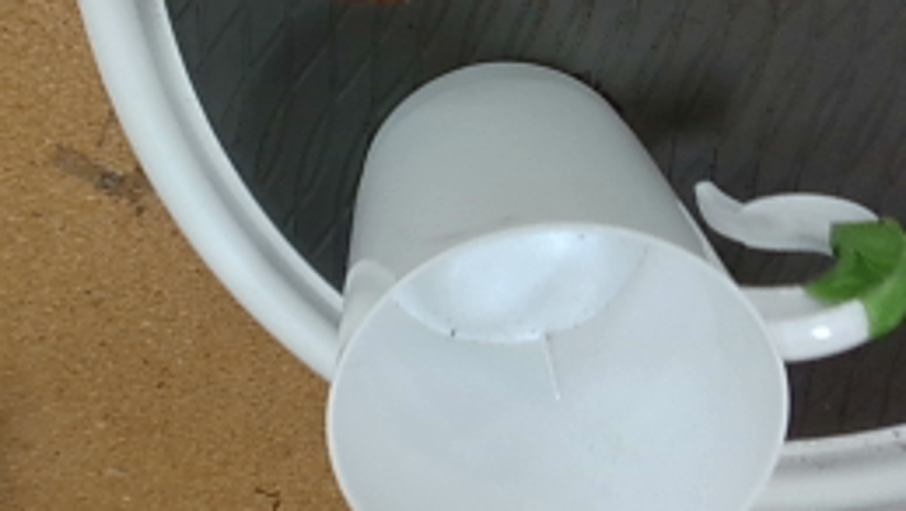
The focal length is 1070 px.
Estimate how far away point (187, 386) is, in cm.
49.6
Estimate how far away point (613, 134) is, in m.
0.21
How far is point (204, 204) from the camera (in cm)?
23.9
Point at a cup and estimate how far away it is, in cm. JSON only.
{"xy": [557, 369], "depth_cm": 23.5}
